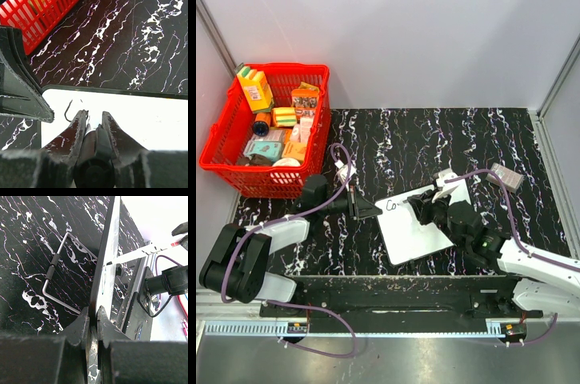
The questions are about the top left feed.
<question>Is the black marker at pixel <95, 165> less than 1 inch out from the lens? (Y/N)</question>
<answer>N</answer>
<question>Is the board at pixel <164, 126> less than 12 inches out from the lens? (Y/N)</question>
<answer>Y</answer>
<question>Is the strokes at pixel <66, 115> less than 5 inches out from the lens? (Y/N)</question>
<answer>N</answer>
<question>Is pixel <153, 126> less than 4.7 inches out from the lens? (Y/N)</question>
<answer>N</answer>
